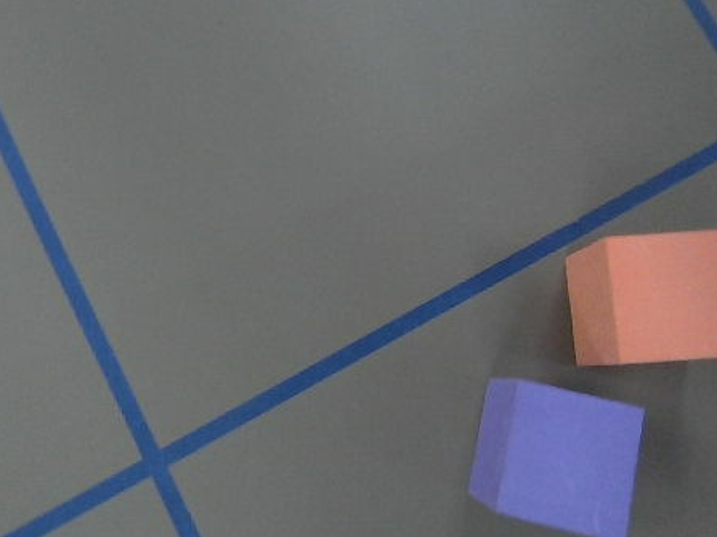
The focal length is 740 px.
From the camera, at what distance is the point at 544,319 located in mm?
430

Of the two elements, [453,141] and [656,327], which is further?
[453,141]

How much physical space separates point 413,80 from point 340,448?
0.217m

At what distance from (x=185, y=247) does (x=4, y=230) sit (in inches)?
4.14

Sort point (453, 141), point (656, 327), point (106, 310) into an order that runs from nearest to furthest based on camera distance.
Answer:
1. point (656, 327)
2. point (106, 310)
3. point (453, 141)

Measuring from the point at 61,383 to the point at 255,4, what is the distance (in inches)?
9.85

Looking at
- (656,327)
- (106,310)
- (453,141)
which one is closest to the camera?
(656,327)

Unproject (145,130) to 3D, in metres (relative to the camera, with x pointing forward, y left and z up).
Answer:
(0.428, 0.126, 0.081)

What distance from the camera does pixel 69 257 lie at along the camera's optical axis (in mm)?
415

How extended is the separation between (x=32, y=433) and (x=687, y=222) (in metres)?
0.388

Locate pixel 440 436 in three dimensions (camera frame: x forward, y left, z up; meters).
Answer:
(0.417, -0.044, -0.092)

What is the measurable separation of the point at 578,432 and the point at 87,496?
256 mm

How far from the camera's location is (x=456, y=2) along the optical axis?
0.452m

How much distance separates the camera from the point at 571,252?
43.7cm

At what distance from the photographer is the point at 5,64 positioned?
1.403ft

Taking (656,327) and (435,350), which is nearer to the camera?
(656,327)

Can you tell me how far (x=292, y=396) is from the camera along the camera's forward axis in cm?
41.4

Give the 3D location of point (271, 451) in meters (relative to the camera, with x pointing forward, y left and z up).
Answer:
(0.409, 0.048, -0.100)

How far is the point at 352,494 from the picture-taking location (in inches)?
16.12

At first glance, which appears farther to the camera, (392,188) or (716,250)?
(392,188)

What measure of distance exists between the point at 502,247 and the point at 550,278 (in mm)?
32

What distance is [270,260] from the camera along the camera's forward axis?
1.388 ft

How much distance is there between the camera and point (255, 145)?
0.432 meters
